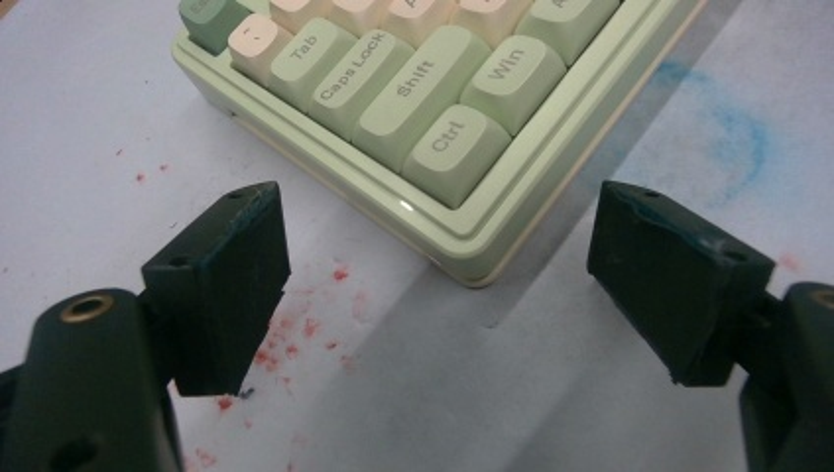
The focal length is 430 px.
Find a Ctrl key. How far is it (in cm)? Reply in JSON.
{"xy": [455, 152], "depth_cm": 9.8}
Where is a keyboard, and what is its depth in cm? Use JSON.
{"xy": [441, 103], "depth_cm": 10.8}
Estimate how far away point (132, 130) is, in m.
0.19
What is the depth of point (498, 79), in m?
0.10
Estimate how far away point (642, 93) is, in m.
0.12
